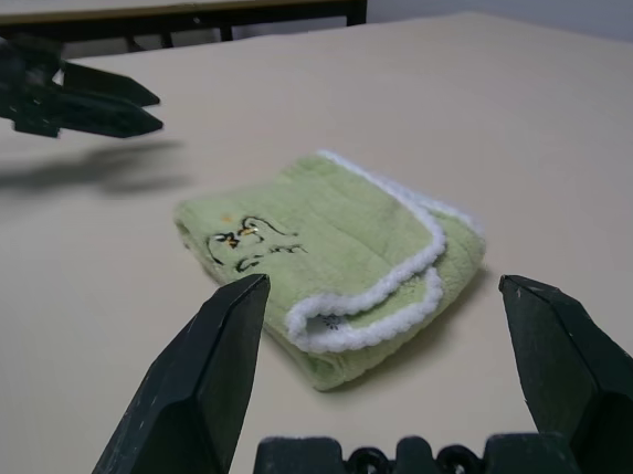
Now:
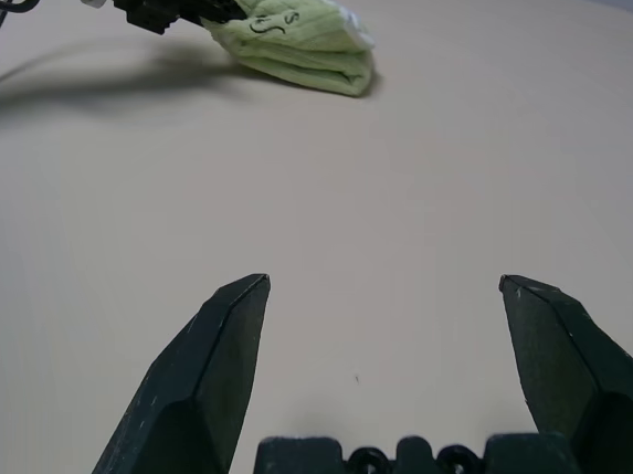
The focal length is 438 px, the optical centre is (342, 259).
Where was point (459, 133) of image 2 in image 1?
[477, 201]
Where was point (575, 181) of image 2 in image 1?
[606, 249]
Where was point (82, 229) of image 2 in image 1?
[90, 337]
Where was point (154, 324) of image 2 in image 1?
hidden
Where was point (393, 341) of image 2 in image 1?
hidden
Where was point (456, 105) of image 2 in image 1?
[473, 170]
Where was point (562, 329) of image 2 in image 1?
on the gripper
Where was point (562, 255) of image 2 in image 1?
hidden
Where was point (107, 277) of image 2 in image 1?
[112, 394]
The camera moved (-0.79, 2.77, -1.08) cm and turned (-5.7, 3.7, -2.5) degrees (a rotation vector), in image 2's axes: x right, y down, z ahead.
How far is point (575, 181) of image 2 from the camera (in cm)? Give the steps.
Match in image 1: (606, 249)
Lens distortion: small
With the camera's turn undone = (606, 249) rotated by (5.7, -3.7, 2.5) degrees = (571, 217)
Disparity in y = 217 - 181 = 36 px
Pixels from centre = 217 - 259 = -42 px
Depth = (focal length × move down - pixels from centre × move ahead) / disparity = (438 × 2.77 - (-42) × (-1.08)) / 36 = (1213.26 - 45.36) / 36 = 1167.9 / 36 = 32.4 cm
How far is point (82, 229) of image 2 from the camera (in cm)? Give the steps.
Match in image 1: (90, 337)
Lens distortion: small
With the camera's turn undone = (90, 337) rotated by (5.7, -3.7, 2.5) degrees = (52, 283)
Disparity in y = 283 - 229 = 54 px
Pixels from centre = 283 - 259 = 24 px
Depth = (focal length × move down - pixels from centre × move ahead) / disparity = (438 × 2.77 - 24 × (-1.08)) / 54 = (1213.26 - (-25.92)) / 54 = 1239.18 / 54 = 22.9 cm
